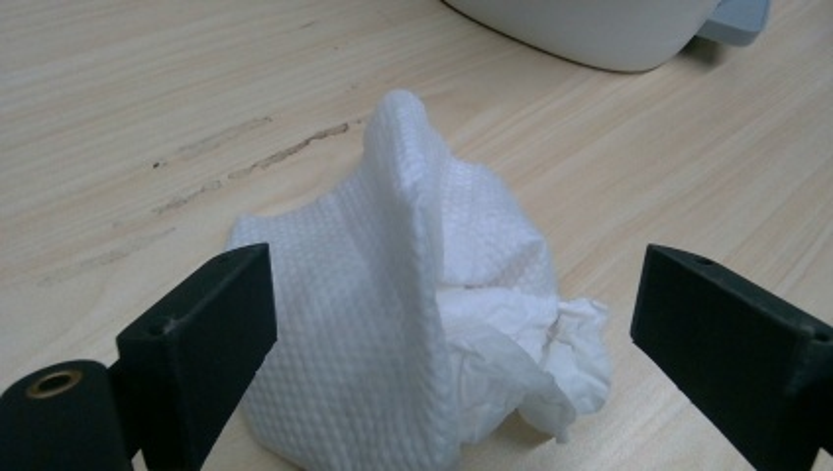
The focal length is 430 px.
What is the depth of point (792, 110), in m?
0.253
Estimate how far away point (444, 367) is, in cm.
10.6
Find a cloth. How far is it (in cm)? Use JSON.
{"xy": [393, 324], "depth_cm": 12.4}
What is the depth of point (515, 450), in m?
0.143
